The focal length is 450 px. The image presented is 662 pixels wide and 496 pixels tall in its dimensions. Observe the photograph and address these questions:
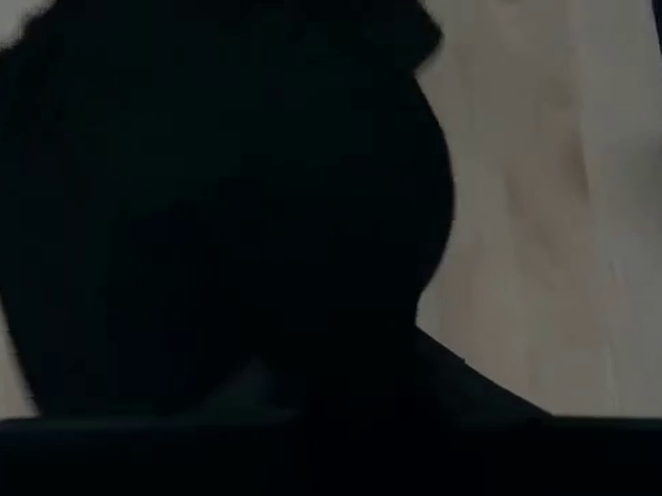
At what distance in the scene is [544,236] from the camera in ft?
0.847

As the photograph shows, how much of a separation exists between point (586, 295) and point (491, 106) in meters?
0.121

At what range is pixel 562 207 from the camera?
26.2cm

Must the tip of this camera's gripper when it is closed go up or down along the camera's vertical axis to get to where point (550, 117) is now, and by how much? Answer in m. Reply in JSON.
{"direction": "up", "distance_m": 0.098}

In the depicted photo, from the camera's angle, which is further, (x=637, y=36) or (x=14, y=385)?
(x=637, y=36)

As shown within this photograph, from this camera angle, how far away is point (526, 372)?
0.243 meters

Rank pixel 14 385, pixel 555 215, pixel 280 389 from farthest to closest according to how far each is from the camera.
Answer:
pixel 555 215 > pixel 14 385 > pixel 280 389

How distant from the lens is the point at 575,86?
0.278 metres

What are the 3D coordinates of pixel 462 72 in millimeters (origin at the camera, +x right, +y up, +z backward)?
(79, 106, -272)

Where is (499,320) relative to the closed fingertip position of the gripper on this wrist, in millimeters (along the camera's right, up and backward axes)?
(87, -19, -137)

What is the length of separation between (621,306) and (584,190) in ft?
0.225

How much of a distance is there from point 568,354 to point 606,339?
0.023 meters

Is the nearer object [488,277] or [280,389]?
[280,389]

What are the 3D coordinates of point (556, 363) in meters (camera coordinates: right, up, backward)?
(0.122, -0.062, -0.246)

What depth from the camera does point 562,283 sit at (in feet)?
0.834

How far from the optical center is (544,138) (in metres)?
0.269

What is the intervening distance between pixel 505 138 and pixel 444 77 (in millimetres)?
51

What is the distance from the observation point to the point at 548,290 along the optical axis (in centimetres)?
25.3

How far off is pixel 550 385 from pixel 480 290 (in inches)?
2.45

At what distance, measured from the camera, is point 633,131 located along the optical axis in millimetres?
275

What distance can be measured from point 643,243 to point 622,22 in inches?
5.58

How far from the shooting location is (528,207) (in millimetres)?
261

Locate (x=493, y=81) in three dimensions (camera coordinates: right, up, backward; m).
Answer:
(0.097, 0.100, -0.273)

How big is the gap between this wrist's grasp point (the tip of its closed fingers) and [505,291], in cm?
16.8

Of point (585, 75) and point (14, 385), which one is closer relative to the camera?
point (14, 385)

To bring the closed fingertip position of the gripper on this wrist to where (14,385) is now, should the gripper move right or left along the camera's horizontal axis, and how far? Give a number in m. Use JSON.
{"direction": "left", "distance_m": 0.166}

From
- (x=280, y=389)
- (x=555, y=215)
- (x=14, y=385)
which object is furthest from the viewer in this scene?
(x=555, y=215)
